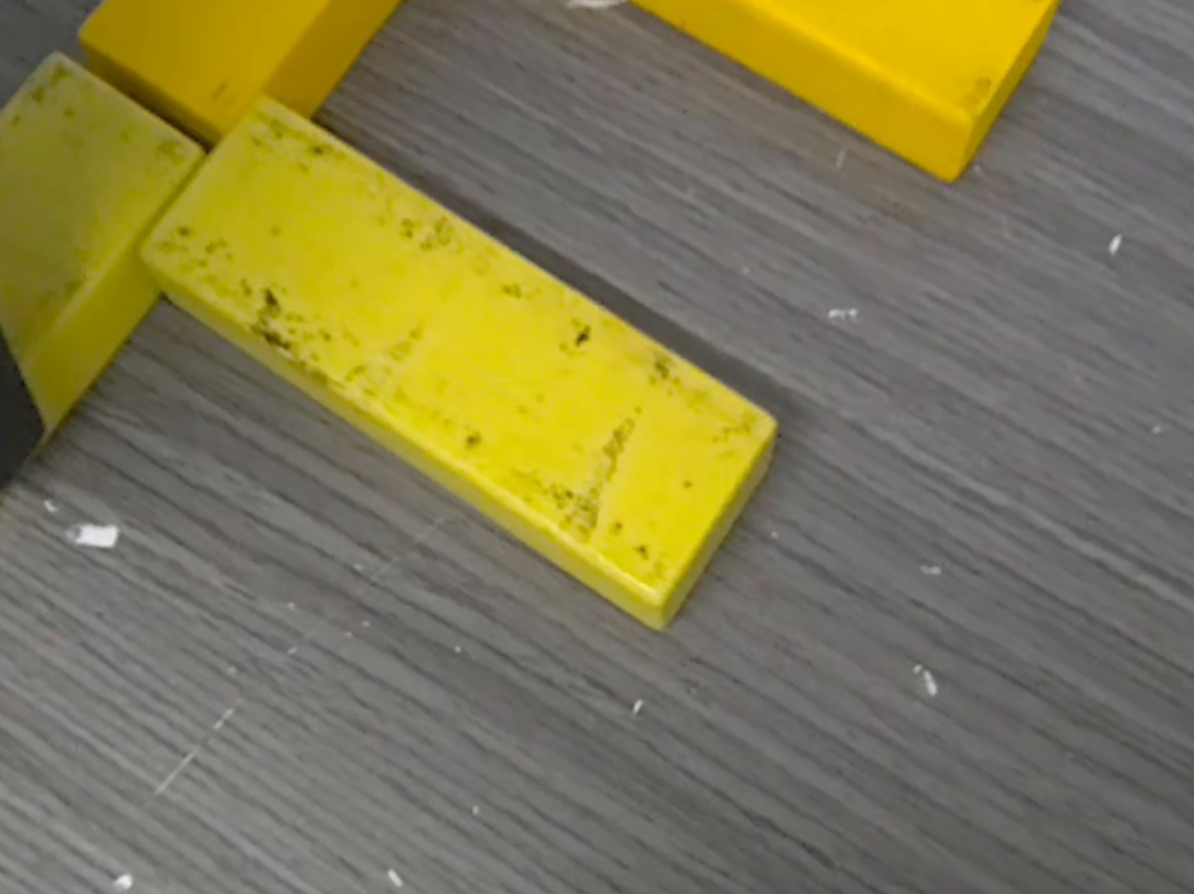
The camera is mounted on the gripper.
Estimate the lime-yellow block at pixel column 600, row 448's real width, not how big it looks in the image. In centimeters, please. Format: JSON
Answer: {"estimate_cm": 3.1}
Give me a length estimate for the lime-yellow block at pixel column 600, row 448. In centimeters, please. Format: JSON
Answer: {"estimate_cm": 9.1}
